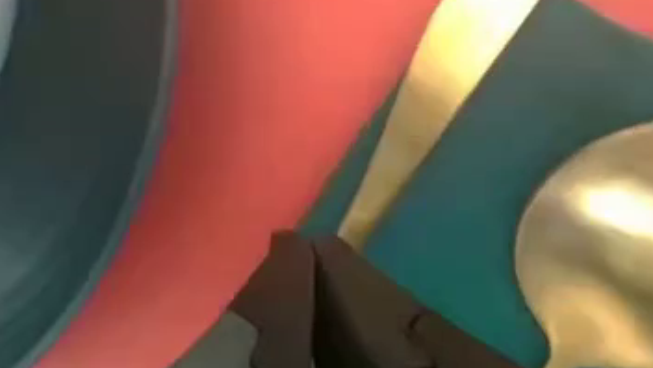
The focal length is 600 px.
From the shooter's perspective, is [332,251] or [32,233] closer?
[332,251]

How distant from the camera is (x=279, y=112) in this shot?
14.2 centimetres

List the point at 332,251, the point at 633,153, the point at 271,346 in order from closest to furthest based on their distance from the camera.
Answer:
1. the point at 271,346
2. the point at 332,251
3. the point at 633,153

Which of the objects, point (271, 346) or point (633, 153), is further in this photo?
point (633, 153)

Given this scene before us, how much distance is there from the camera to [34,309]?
0.14 meters

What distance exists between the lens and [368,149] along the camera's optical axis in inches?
5.33

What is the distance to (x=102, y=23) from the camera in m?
0.14

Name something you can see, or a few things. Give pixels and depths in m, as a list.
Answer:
- napkin [470, 276]: 0.132 m
- dark plate [86, 118]: 0.144 m
- gold knife [470, 25]: 0.130 m

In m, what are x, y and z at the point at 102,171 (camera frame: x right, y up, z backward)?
(-0.055, 0.003, -0.143)

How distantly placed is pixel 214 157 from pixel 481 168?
61 mm

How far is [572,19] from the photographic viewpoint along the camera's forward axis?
5.12 inches

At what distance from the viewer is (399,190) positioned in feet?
0.44

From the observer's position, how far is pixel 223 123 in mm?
143

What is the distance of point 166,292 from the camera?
14.6 centimetres

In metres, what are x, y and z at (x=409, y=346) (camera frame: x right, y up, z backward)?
(0.009, -0.018, -0.069)

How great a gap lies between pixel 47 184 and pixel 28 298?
0.03m

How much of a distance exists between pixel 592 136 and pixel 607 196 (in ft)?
0.04

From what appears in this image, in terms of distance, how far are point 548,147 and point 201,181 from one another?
7.7 cm
